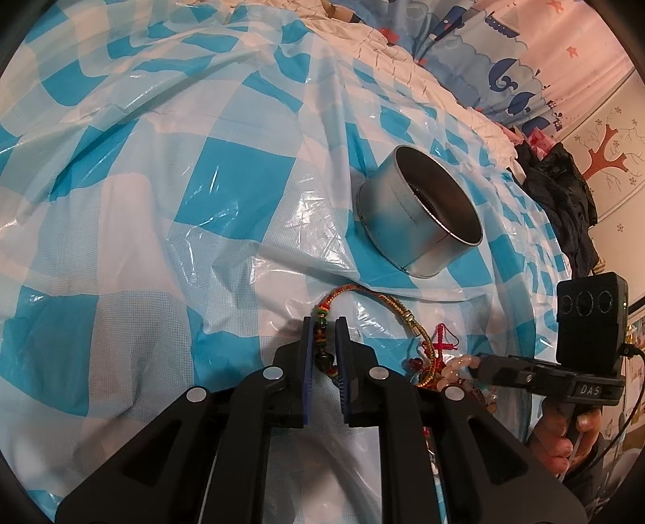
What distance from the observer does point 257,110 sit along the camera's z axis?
0.14 metres

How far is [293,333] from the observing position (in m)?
0.12

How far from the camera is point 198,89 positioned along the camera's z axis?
0.418ft

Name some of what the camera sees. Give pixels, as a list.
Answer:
- braided cord bracelet (323, 347)

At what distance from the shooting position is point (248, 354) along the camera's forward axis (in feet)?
0.34

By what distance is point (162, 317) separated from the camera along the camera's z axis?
7.4cm

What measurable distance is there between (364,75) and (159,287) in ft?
1.76

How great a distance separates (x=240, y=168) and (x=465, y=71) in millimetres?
1073

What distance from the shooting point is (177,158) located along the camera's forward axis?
11.7 centimetres

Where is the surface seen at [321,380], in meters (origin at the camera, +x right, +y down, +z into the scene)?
(0.001, 0.056, 0.108)

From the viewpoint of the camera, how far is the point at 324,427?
0.09 m

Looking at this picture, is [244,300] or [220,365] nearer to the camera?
[220,365]

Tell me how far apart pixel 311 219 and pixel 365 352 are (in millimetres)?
74

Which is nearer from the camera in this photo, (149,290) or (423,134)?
(149,290)

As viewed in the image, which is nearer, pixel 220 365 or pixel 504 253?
pixel 220 365

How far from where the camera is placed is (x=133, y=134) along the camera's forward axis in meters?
0.10

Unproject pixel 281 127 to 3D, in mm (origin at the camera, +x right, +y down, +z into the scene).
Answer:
(-25, -87, 142)

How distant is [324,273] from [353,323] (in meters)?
0.03
